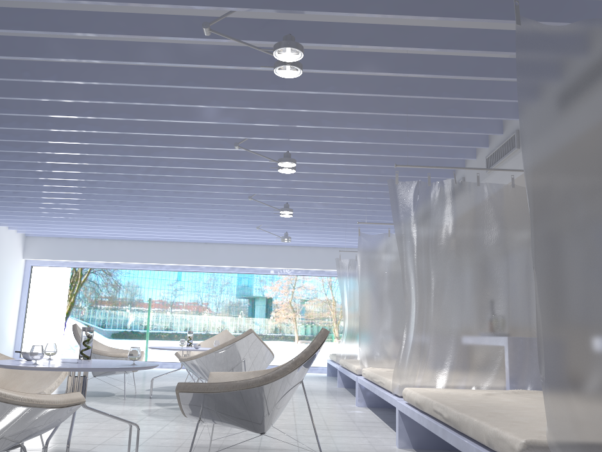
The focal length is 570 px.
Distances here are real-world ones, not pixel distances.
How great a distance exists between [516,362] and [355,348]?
4488mm

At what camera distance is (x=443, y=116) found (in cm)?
452

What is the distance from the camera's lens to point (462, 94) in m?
4.17

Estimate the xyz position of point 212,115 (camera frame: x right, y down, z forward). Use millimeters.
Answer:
(-754, -934, 4818)

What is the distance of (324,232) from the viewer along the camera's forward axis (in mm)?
9999

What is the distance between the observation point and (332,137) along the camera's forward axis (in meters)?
5.18

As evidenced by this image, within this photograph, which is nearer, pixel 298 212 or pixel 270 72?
pixel 270 72

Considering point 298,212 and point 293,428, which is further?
point 298,212

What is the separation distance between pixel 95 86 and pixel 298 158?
7.08ft

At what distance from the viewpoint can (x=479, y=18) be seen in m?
3.13

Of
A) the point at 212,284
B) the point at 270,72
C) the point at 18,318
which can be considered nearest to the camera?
the point at 270,72

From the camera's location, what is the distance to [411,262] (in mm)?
4077

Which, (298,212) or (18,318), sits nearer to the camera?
(298,212)

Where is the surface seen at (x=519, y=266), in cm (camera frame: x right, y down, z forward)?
(158, 29, 412)

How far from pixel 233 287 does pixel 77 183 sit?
20.5ft

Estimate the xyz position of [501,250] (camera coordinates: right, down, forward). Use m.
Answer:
(1.44, 0.17, 4.08)

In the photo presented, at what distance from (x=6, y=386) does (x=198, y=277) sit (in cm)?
950

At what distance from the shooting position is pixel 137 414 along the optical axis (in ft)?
16.2

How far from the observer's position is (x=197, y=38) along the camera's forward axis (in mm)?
3436

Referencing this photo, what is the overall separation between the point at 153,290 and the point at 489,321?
396 inches

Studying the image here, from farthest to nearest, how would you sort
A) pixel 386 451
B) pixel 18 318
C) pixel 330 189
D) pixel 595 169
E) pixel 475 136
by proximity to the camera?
1. pixel 18 318
2. pixel 330 189
3. pixel 475 136
4. pixel 386 451
5. pixel 595 169

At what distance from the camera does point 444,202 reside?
416cm

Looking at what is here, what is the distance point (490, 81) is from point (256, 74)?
1.73m
